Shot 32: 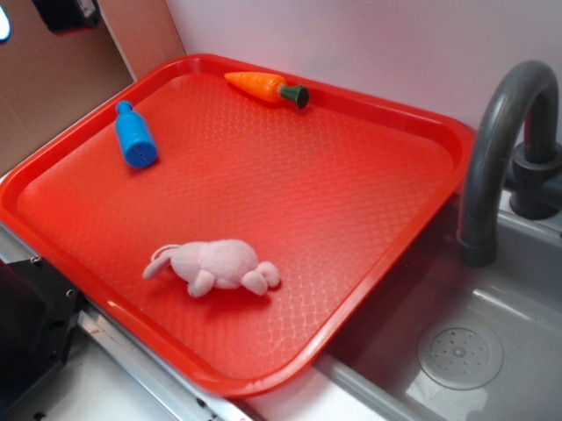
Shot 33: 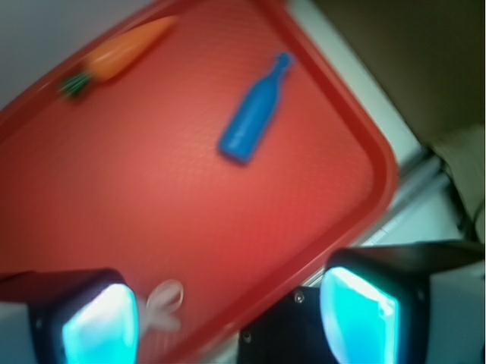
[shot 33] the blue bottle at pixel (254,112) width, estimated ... 3.2 centimetres
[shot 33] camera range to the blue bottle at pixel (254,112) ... 23.1 centimetres
